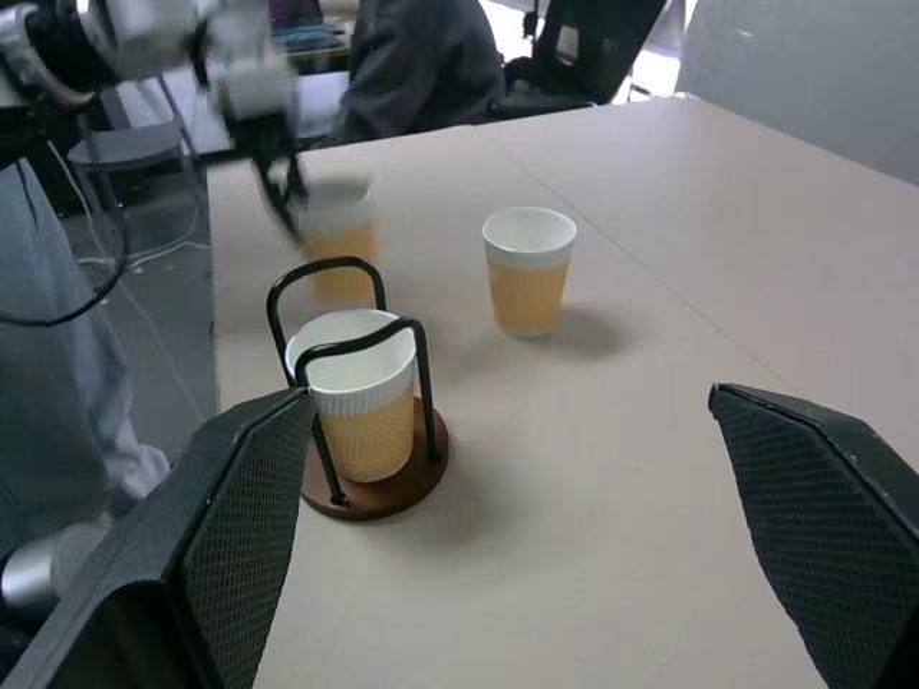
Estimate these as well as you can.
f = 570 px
> xyz of the cup relative to the camera, in cm, axes x right, y down, z forward.
[4.9, -6.1, 40.5]
